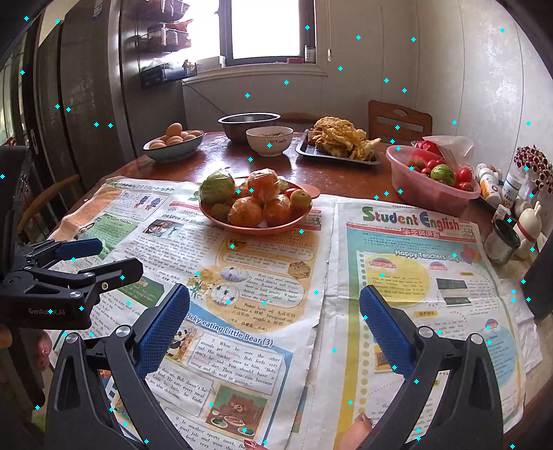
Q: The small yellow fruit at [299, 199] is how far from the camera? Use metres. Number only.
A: 0.257
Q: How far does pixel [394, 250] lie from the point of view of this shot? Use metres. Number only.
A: 0.237
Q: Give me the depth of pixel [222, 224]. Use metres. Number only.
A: 0.243
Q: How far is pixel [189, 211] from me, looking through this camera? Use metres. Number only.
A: 0.305
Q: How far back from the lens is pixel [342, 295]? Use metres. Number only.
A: 0.193
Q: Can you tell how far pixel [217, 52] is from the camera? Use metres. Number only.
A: 0.990
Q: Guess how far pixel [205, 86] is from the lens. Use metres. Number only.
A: 1.069
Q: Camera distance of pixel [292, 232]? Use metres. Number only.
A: 0.269
